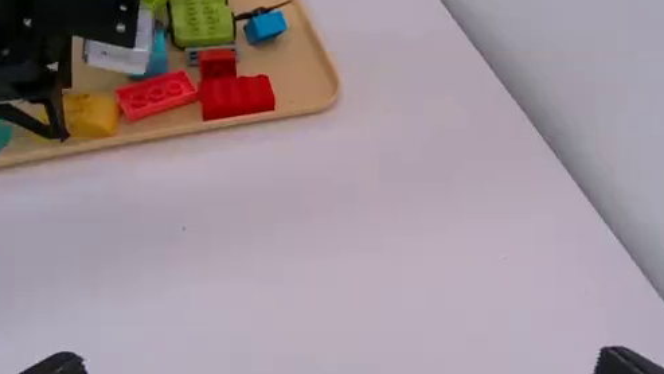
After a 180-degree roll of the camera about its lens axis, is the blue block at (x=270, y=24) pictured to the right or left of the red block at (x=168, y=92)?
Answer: left
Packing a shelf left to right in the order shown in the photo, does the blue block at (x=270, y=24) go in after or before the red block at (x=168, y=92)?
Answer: after
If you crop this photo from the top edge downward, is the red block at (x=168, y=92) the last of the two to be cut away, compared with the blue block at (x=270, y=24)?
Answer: yes
